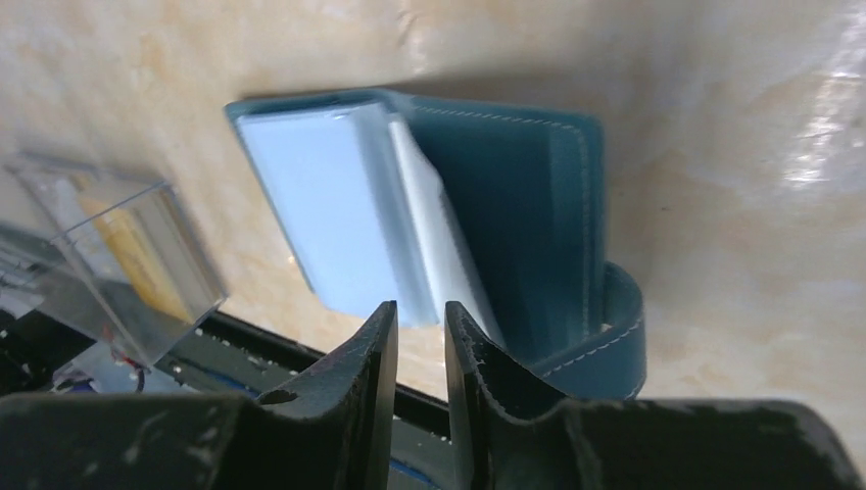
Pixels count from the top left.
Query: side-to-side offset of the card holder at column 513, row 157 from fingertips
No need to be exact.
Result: Right: 1 inch.
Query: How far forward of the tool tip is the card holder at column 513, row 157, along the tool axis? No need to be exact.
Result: 1 inch.
